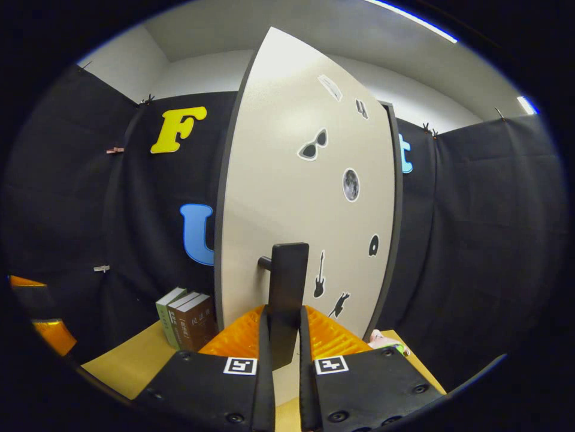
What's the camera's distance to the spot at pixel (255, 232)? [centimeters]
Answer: It's about 16.0 centimeters away.
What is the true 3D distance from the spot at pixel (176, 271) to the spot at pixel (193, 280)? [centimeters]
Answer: That's roughly 8.8 centimeters.
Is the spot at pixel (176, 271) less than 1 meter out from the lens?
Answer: Yes.
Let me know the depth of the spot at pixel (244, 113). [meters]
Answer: It's 0.145 meters away.
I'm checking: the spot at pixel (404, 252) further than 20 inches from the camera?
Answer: Yes.
